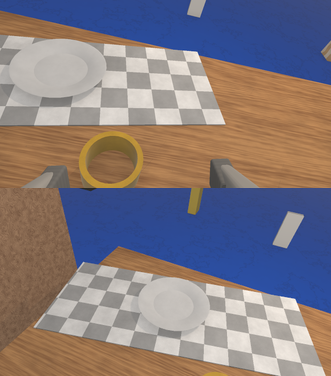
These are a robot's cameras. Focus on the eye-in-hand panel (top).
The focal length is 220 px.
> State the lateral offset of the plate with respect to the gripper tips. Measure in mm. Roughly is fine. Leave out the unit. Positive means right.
-209
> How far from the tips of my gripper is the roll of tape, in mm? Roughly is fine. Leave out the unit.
282
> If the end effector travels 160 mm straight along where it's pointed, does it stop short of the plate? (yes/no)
Yes.
